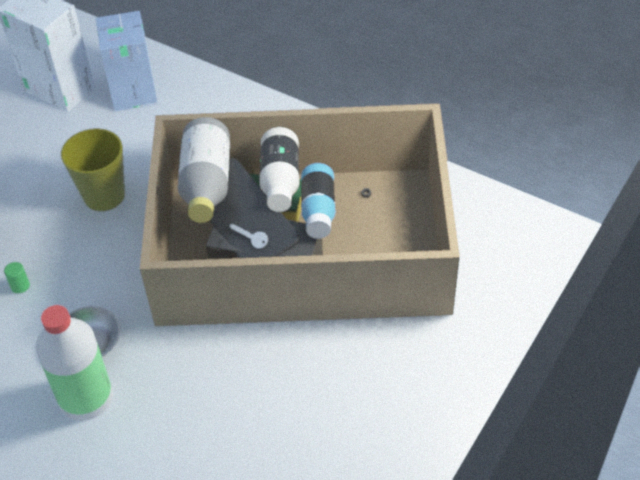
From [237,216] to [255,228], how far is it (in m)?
0.03

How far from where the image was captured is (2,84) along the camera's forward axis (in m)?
1.67

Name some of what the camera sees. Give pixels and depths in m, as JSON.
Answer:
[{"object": "box", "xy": [48, 50], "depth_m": 1.531}]

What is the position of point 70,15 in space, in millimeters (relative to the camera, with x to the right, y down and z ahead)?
(-355, -320, 1536)

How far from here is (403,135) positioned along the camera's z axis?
147.0 cm

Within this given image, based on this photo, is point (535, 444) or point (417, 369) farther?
point (417, 369)

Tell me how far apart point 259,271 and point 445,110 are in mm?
1641

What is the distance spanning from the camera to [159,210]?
4.528 ft

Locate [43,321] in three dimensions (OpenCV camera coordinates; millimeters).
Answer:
(-301, 89, 1174)

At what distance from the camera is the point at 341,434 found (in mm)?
1267

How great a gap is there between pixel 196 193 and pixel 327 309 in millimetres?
218

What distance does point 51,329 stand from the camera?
1.17m

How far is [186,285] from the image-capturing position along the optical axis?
4.285 feet

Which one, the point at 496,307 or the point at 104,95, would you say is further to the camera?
the point at 104,95

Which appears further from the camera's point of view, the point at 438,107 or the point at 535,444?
the point at 438,107

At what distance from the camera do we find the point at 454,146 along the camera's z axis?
275.0cm

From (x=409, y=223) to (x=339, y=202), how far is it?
10.3cm

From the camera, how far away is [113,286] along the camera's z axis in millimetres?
1414
